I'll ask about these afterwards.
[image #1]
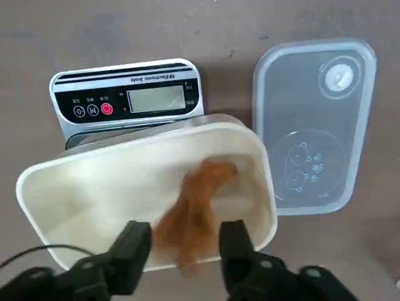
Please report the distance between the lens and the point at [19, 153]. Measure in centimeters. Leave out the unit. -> 27.9
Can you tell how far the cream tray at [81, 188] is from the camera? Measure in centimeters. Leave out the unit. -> 24.8
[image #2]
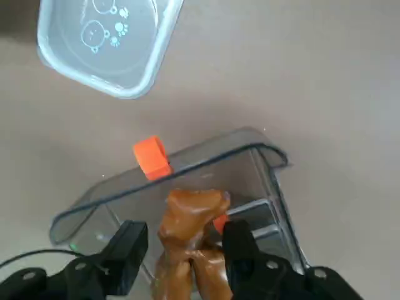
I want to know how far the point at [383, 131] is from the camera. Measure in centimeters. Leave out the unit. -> 24.6
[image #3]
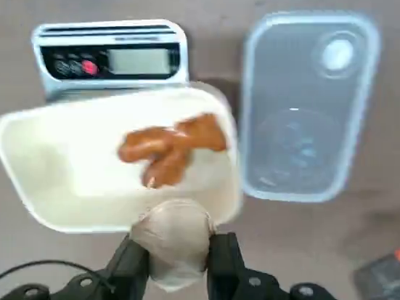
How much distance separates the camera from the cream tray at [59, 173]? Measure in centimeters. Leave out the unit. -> 28.9
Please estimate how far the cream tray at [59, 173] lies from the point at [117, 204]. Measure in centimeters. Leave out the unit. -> 7.0
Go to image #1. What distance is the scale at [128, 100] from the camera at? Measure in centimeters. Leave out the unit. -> 23.4
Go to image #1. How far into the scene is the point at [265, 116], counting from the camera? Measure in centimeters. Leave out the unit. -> 25.2
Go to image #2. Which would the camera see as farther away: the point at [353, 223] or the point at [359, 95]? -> point at [353, 223]
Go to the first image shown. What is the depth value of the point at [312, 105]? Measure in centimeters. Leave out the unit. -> 24.6
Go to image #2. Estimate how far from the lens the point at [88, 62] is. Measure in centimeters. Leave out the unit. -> 23.3
